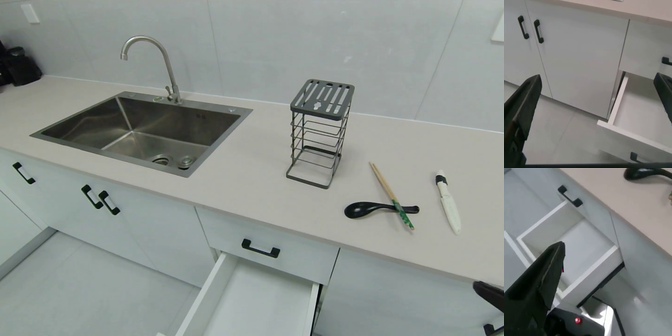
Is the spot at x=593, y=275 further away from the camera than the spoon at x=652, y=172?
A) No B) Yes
B
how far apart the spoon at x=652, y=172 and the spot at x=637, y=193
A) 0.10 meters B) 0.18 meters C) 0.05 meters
C
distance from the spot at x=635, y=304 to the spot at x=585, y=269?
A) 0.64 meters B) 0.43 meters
B
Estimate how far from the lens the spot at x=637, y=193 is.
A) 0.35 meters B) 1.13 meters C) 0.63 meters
A
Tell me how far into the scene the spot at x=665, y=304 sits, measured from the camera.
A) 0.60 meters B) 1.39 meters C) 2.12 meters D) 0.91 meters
A
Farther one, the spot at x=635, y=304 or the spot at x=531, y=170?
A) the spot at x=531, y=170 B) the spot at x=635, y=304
B
